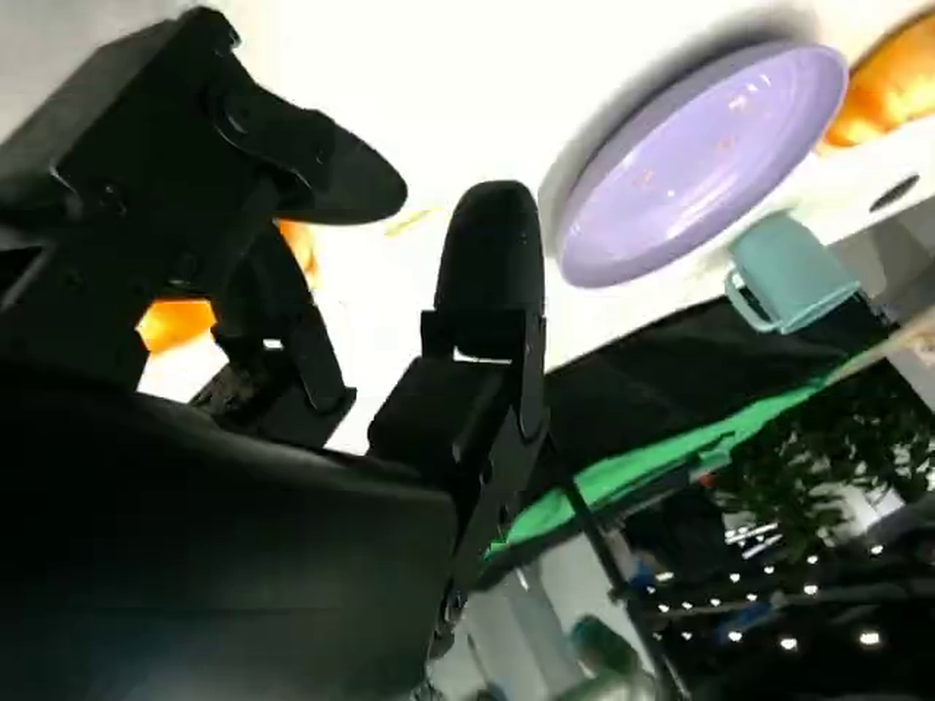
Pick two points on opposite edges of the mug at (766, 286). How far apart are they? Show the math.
Real size ≈ 9.5 cm
Edge pixels: (736, 310), (823, 245)
Size in pixels = √((823 − 736)² + (310 − 245)²) = 109 px
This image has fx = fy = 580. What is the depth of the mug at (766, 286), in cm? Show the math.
Distance from the camera = focal length × real size ÷ size in pixels = 580 × 9.5 ÷ 109 = 50.6 cm
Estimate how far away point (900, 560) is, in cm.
427.3
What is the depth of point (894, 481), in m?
3.433
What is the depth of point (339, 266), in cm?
29.7
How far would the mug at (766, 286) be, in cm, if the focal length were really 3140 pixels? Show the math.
Distance from the camera = focal length × real size ÷ size in pixels = 3140 × 9.5 ÷ 109 = 273.7 cm
